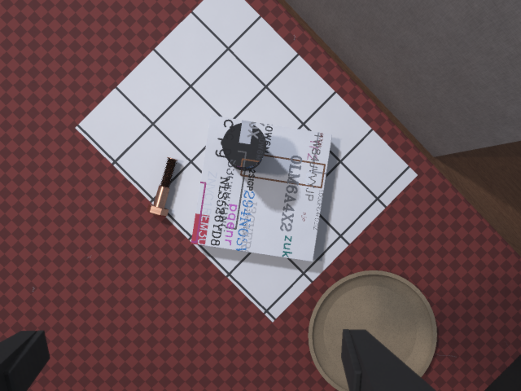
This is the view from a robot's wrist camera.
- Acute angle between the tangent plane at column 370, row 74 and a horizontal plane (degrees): 90°
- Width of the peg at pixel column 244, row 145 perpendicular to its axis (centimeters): 3.7 cm
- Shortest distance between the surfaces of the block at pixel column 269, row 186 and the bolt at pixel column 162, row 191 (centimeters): 2.8 cm
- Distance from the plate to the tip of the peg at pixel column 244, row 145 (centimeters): 6.3 cm
